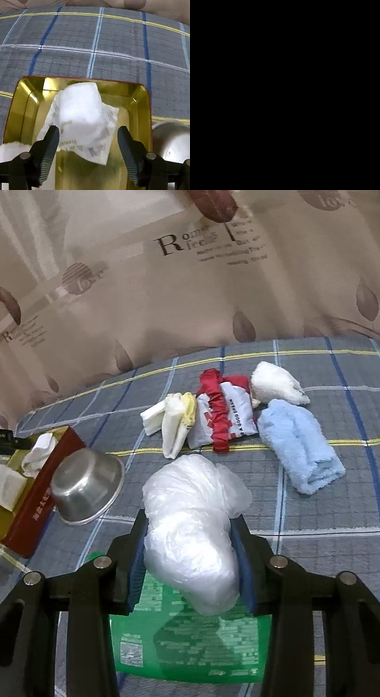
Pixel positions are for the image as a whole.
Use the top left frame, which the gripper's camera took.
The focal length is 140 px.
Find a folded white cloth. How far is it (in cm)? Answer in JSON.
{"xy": [80, 107], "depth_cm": 16.2}
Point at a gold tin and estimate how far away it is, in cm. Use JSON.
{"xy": [21, 104], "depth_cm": 18.1}
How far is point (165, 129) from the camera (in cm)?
17.4
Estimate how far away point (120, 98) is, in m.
0.207
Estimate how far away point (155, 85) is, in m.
0.221
